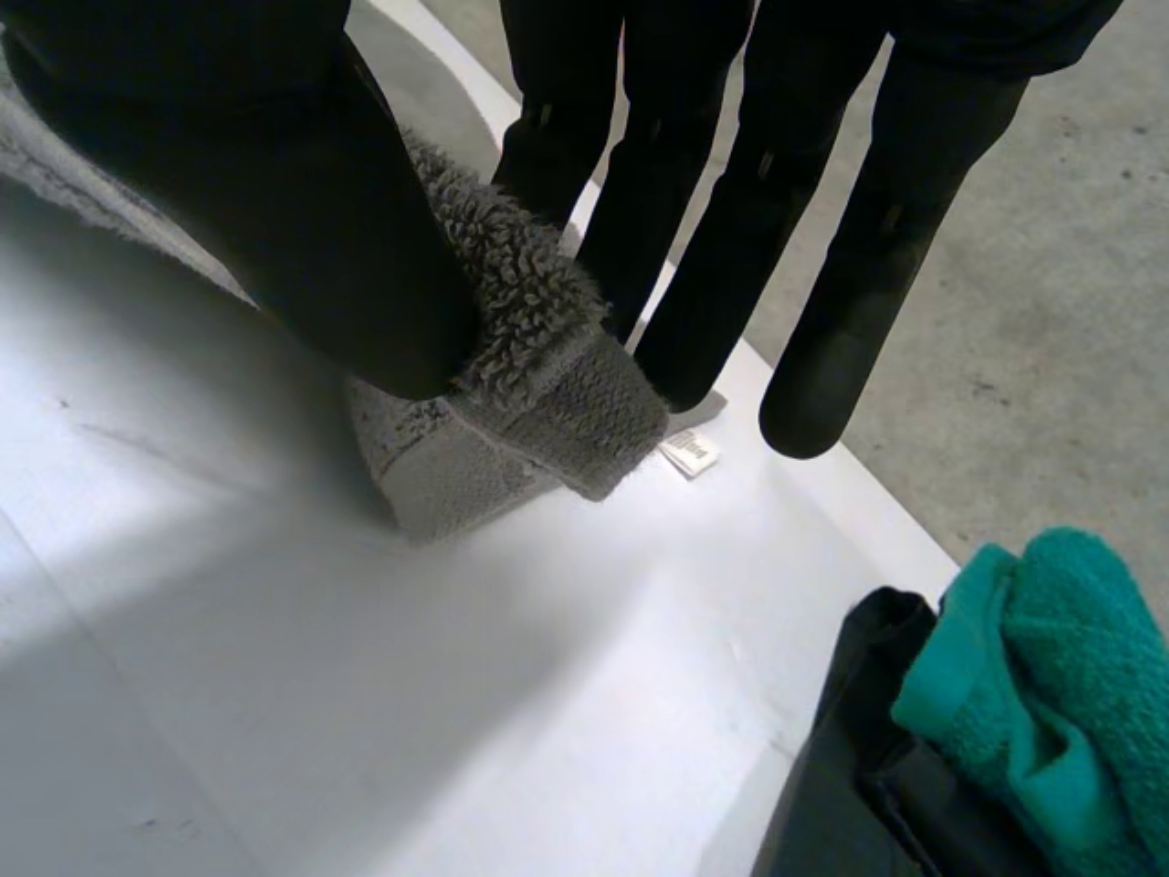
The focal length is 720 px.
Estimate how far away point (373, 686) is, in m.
0.164
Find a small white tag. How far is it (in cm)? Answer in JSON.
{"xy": [693, 455], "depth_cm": 36.3}
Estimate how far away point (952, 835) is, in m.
0.212
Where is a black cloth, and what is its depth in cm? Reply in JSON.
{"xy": [859, 770], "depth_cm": 24.5}
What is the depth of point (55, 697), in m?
0.124
